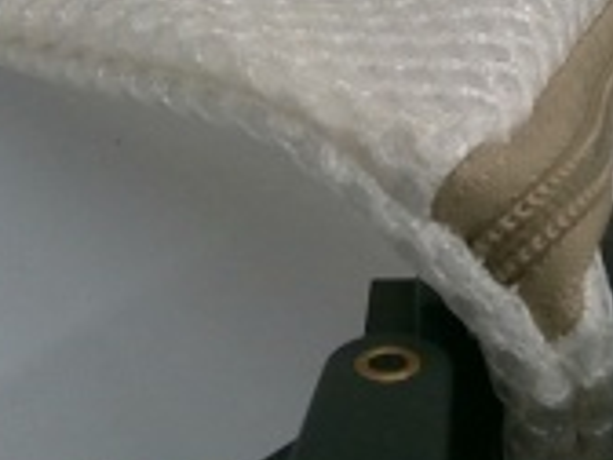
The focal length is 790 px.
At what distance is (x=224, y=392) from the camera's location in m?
0.12

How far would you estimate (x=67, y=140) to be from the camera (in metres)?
0.13

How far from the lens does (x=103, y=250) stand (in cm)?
12.3

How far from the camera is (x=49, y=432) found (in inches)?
4.26

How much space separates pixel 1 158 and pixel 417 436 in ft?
0.30

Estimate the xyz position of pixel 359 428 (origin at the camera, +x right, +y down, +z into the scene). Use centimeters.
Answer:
(0.4, 1.5, 6.2)

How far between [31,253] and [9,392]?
0.068 feet

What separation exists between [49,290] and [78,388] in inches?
0.61

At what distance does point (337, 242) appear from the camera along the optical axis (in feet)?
0.39

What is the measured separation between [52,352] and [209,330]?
21 millimetres

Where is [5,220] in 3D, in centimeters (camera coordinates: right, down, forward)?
(-4.3, -0.1, 12.3)

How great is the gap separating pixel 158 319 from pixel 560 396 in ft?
0.21

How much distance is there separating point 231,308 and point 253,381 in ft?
0.04

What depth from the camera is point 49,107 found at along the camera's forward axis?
12.7 cm

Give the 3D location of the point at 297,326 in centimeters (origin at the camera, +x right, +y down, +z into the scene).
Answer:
(-0.1, 1.5, 12.2)

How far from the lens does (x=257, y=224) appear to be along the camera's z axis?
118mm

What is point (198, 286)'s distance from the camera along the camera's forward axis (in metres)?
0.12

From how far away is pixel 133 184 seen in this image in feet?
0.43
